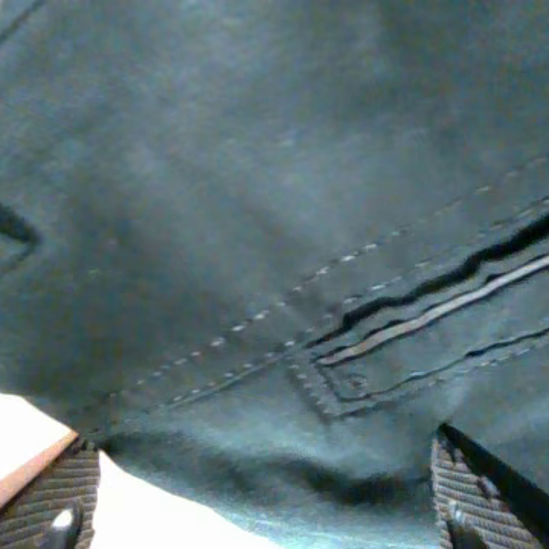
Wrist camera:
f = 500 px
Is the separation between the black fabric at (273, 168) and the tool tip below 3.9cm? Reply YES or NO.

NO

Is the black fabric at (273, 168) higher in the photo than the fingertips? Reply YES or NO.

YES

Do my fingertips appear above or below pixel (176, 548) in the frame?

above

